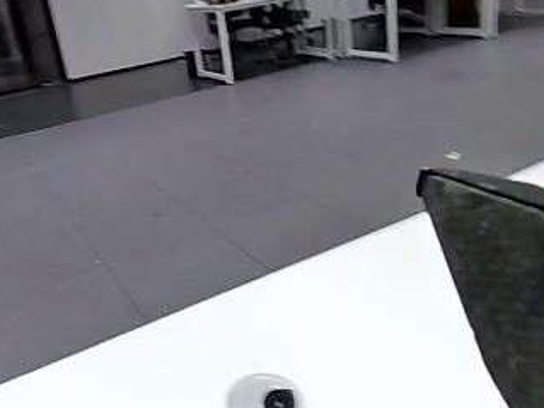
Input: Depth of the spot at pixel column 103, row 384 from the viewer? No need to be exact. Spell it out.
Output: Forty-five centimetres.
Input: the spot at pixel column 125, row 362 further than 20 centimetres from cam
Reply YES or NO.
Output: YES.
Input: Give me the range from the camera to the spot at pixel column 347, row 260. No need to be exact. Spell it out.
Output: Sixty-two centimetres.
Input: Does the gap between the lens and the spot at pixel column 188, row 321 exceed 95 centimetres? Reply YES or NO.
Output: NO.
